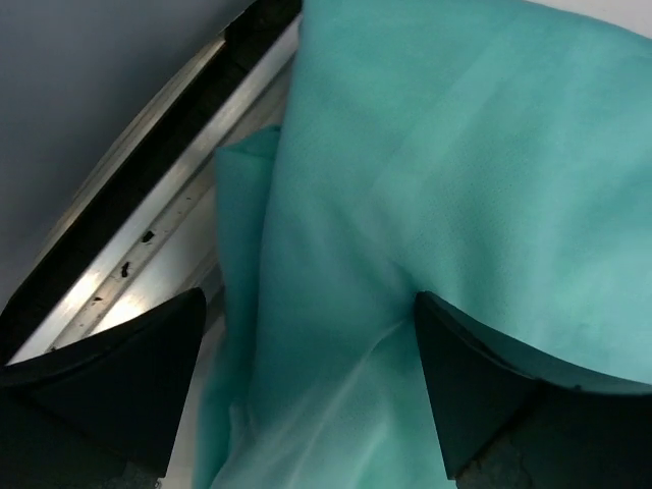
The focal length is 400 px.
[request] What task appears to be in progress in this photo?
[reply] The gripper appears to be handling or preparing to grasp a piece of teal fabric.
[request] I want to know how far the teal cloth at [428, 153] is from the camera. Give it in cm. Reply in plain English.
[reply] Estimated at 13.5 centimeters.
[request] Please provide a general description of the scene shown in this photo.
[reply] A large piece of teal fabric with soft folds fills much of the view. Two dark gripper fingers extend in from the lower left and lower right. At the left, a shiny metallic strip with a dark border runs diagonally beside a smooth grey surface.
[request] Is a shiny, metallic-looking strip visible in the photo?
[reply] Yes, it is.
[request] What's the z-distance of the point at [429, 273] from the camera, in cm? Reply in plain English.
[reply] It's 14.0 centimeters away.
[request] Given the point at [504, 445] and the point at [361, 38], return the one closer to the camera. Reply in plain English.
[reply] It looks like the point at [504, 445] is nearer.
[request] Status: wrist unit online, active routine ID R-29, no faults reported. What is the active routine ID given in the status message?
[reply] R-29
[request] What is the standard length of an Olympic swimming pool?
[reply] An Olympic swimming pool is 50 metres long.
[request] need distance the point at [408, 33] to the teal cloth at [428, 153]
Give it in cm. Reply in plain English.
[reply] roughly 4.0 centimeters
